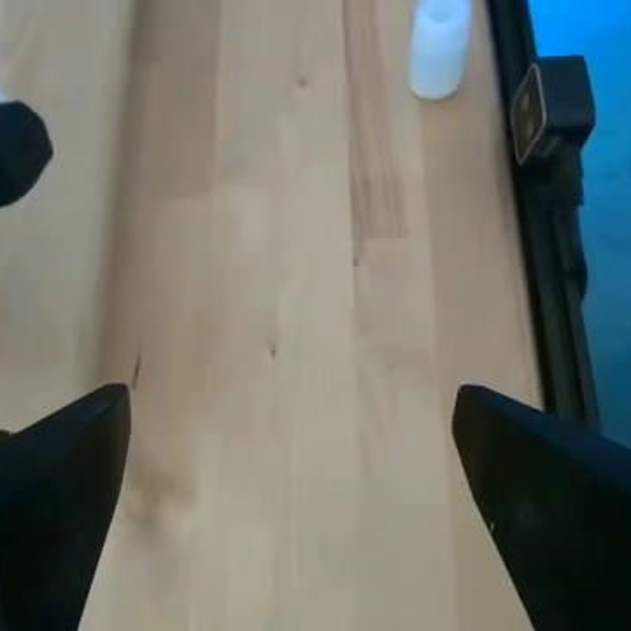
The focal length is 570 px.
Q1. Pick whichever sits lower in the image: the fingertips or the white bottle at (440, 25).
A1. The fingertips.

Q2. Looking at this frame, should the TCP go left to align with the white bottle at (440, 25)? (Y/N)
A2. N

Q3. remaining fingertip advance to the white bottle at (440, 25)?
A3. Approx. 26.5 centimetres.

